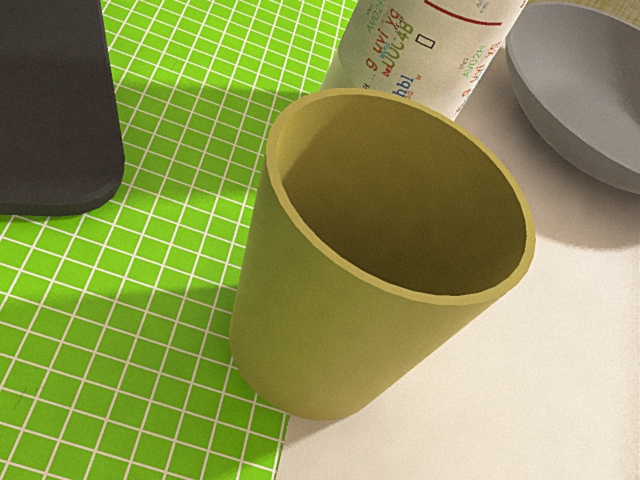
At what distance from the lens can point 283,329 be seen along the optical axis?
0.798 ft

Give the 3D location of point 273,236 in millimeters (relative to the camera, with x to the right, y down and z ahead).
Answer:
(-13, -1, 226)

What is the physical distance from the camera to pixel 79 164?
0.995 feet

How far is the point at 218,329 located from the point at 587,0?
0.636 meters

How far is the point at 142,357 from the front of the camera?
27.2cm

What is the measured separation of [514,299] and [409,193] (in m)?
0.095

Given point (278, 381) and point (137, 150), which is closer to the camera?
point (278, 381)

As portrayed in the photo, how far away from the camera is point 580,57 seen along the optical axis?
0.485m

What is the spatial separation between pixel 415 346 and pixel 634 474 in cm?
13.2

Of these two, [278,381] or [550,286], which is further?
[550,286]

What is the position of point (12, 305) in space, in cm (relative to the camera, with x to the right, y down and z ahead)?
(-9.9, 2.1, 26.8)

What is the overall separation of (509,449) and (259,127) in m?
0.171

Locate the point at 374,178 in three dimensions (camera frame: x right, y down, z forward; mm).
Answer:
(19, -21, 283)

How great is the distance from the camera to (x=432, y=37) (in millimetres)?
314

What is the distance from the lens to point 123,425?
254 millimetres

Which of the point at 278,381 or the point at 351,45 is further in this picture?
the point at 351,45

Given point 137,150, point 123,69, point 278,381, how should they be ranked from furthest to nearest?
point 123,69
point 137,150
point 278,381

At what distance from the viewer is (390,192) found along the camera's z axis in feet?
0.936

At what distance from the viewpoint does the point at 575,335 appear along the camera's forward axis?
350mm

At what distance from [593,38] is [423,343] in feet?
1.046

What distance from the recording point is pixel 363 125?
26.9 centimetres

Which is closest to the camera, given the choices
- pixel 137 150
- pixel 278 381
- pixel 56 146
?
pixel 278 381

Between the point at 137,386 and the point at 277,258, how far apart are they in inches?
2.84
